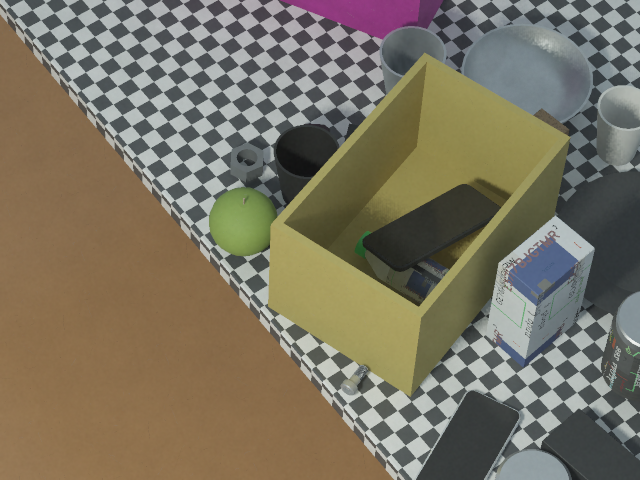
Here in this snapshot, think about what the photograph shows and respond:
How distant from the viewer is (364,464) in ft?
11.083

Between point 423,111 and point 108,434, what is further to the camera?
point 108,434

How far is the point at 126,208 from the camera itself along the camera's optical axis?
3606mm

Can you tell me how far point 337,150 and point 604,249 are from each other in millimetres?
363

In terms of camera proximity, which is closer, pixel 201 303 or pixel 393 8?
pixel 393 8

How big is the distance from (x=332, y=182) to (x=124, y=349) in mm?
868

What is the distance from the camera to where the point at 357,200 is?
279.8 cm

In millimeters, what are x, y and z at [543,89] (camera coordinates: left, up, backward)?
(-276, 186, -2939)

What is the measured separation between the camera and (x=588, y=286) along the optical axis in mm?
2771

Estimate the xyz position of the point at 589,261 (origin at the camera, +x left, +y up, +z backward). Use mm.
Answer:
(-299, -24, -2646)

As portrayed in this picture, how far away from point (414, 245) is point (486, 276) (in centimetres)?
9.1

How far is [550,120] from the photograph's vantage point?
2.818 meters

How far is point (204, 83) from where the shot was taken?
2.930 metres

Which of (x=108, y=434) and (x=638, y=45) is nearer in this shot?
(x=638, y=45)

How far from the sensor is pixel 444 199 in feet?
9.141

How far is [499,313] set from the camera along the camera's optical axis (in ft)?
8.812

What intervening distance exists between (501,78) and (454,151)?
155 mm
